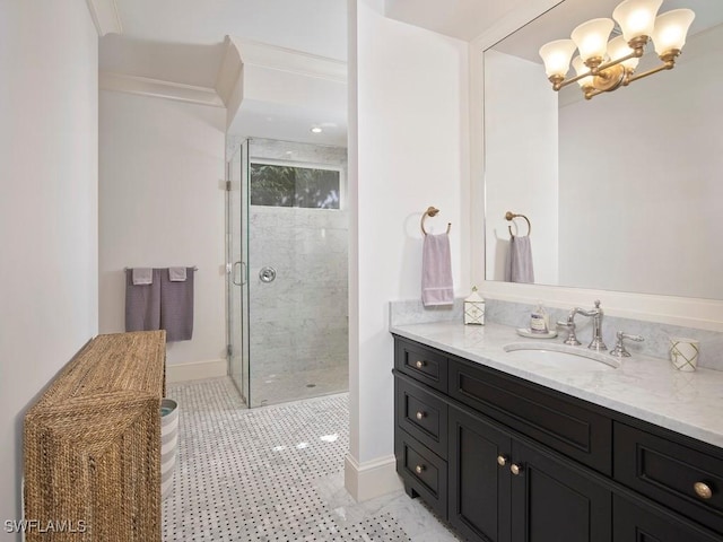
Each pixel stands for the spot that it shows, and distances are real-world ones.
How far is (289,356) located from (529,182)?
2.52 m

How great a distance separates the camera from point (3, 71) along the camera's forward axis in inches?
38.1

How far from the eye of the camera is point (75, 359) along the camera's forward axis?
1648 mm

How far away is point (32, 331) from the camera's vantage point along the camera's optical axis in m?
1.14

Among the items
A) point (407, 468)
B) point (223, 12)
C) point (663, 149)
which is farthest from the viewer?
point (223, 12)

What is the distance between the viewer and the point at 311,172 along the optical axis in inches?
150

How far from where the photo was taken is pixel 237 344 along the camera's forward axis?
139 inches

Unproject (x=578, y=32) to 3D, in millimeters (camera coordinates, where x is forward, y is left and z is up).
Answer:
(1606, -896, 985)

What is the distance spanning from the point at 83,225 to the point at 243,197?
148 centimetres

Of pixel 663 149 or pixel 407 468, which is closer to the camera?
pixel 663 149

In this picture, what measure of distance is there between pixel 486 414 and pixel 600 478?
430 mm

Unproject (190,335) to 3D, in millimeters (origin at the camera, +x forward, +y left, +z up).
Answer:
(3625, 1592, -604)

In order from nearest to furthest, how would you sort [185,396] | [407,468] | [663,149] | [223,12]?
[663,149] → [407,468] → [223,12] → [185,396]

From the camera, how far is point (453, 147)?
223cm

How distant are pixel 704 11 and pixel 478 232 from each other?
1.22m

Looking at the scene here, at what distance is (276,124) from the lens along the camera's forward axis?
132 inches

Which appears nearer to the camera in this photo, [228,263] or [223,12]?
[223,12]

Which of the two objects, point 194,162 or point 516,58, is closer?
point 516,58

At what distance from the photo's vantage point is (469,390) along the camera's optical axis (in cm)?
152

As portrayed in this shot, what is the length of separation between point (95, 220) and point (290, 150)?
6.31ft

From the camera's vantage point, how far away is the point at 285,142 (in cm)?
374

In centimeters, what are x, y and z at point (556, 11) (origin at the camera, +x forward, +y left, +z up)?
(178, -89, 119)

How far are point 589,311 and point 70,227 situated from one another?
2.21m
